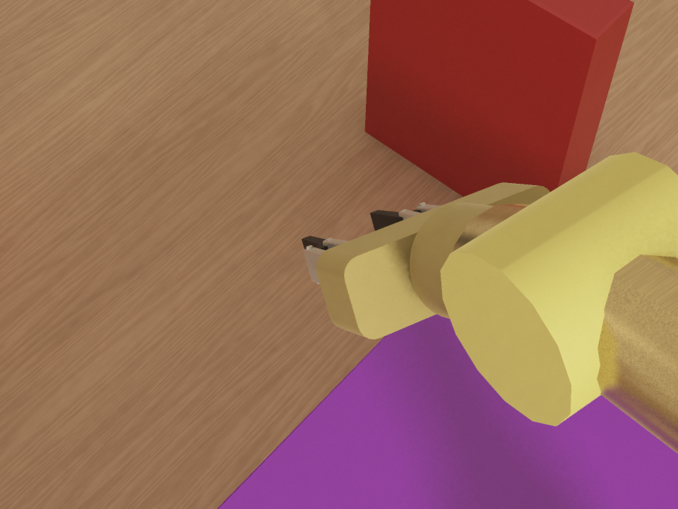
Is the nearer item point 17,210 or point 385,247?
point 385,247

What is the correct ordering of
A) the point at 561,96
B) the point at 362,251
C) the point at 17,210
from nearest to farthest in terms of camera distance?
the point at 362,251
the point at 561,96
the point at 17,210

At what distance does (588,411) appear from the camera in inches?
47.58

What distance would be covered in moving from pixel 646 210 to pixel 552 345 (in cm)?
8.3

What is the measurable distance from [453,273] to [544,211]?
5.4 centimetres

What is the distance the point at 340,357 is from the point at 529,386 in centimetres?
140.1

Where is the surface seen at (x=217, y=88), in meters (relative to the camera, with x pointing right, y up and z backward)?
(-0.234, 0.319, -2.309)

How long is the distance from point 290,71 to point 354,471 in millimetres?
1301

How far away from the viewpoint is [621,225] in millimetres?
565

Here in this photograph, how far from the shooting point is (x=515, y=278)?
548 millimetres

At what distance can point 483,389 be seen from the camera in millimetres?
1221

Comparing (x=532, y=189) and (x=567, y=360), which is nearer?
(x=567, y=360)

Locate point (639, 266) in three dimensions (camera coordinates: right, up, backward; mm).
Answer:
(139, -6, -555)

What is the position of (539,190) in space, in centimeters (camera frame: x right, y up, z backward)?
(12.2, 3.9, -73.4)

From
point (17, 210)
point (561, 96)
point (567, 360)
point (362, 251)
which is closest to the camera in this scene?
point (567, 360)

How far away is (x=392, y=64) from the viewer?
6.719 ft

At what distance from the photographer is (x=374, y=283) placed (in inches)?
27.28

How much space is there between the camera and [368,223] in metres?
2.133

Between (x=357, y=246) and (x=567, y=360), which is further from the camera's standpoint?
(x=357, y=246)

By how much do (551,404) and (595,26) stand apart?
1205 millimetres

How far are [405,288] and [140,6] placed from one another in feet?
6.094

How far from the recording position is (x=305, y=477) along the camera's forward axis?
116.5 centimetres

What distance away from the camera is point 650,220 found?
56.7 cm
